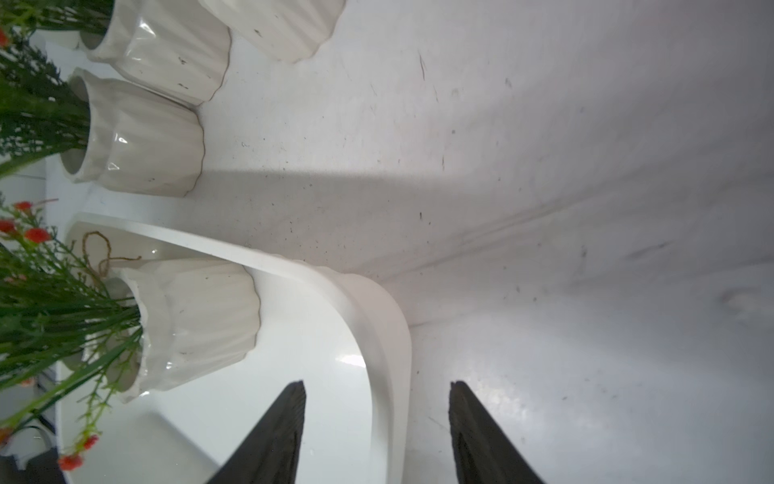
Which way, right or left, should the robot turn its wrist to bring the sixth potted gypsophila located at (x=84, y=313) to the middle of the picture? Answer in JSON. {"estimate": "left"}
Which direction in the camera image, left or right, would you advise sending the gripper so it ends up farther from the sixth potted gypsophila? Answer in JSON. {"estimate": "right"}
